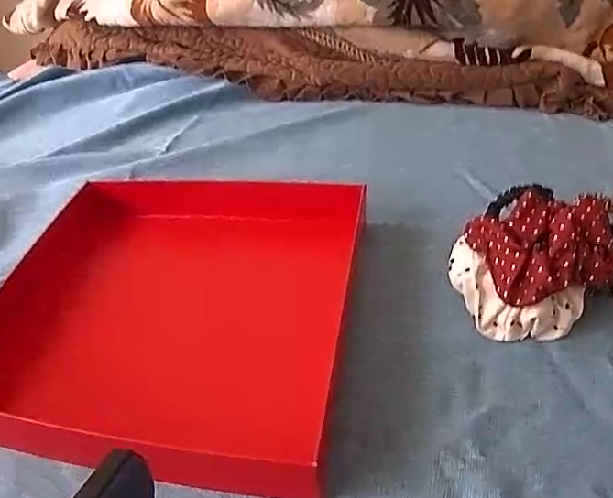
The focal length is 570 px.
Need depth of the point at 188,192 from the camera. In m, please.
It's 0.441 m away.

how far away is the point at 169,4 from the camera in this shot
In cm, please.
Estimated at 61.9 cm.

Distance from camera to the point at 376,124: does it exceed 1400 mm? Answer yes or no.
No.

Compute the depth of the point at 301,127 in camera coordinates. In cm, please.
Depth: 57.5 cm.

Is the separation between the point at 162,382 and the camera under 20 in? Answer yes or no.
Yes.

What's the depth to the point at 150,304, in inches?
It's about 14.5 in away.

